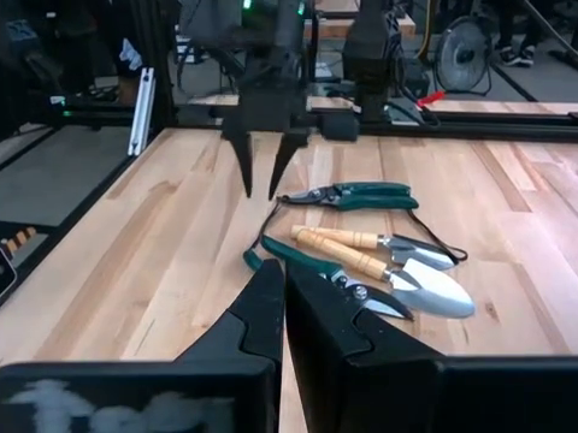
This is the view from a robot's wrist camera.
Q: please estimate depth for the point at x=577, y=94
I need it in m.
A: approx. 3.154 m
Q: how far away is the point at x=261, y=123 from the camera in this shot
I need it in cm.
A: approx. 35.0 cm
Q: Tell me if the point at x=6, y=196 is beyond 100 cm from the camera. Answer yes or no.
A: yes
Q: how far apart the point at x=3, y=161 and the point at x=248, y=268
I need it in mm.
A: approx. 2694 mm
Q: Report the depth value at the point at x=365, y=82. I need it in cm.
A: approx. 62.1 cm
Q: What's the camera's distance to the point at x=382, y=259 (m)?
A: approx. 0.409 m
